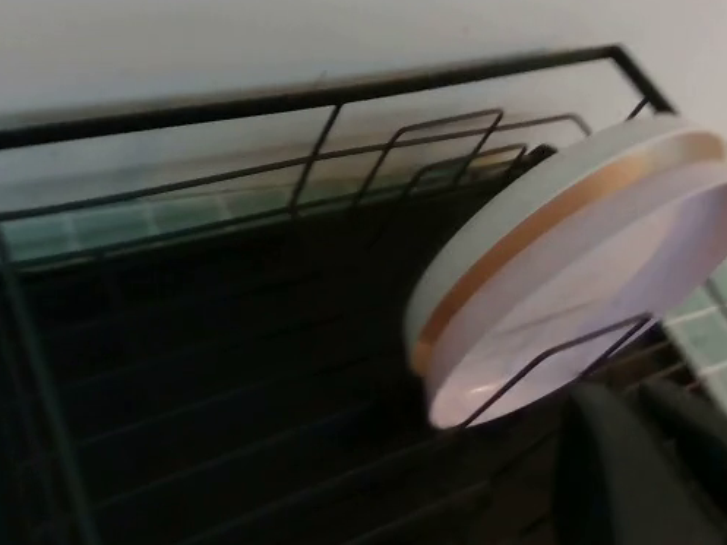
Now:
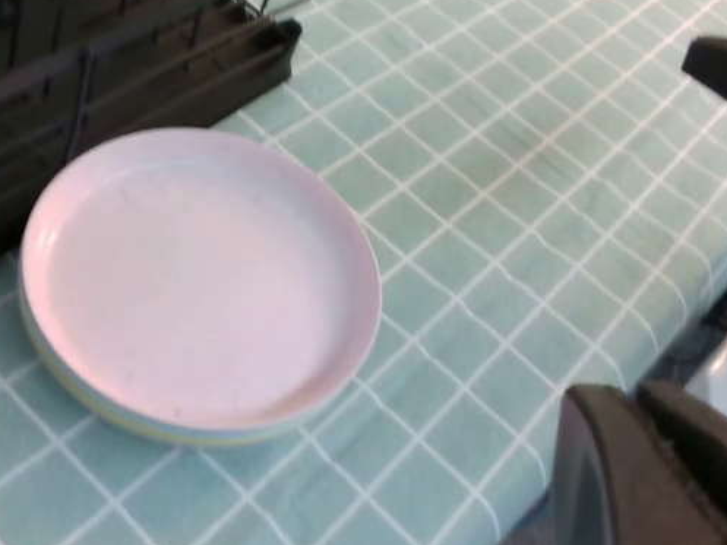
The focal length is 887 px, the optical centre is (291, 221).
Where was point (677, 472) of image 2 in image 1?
on the gripper
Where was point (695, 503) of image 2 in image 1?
on the gripper
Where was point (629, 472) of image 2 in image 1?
on the gripper
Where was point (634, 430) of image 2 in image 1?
on the gripper
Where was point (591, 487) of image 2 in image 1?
on the gripper
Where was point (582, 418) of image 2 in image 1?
on the gripper
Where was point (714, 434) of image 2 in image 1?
on the gripper
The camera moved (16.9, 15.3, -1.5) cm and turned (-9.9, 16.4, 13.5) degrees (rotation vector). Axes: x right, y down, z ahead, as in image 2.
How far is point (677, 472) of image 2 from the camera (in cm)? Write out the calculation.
Same point in image 1: it moves with the camera, so can't triangulate
Estimated depth ≈ 9.0 cm
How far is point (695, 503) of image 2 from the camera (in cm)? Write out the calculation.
Same point in image 1: it moves with the camera, so can't triangulate
Estimated depth ≈ 8.5 cm
